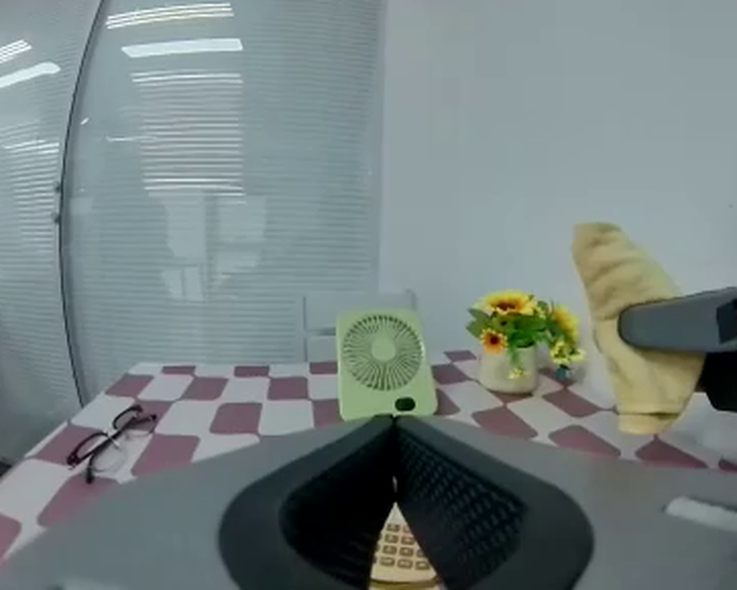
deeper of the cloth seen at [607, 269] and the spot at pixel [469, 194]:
The spot at pixel [469, 194]
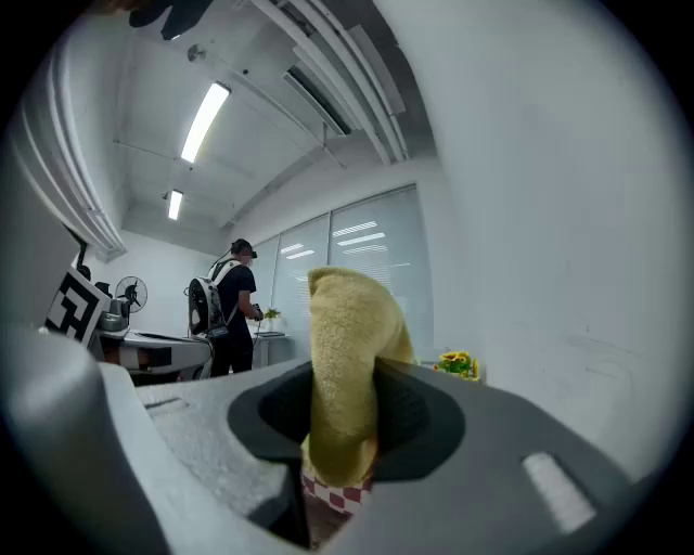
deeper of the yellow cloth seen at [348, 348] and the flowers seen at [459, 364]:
The flowers
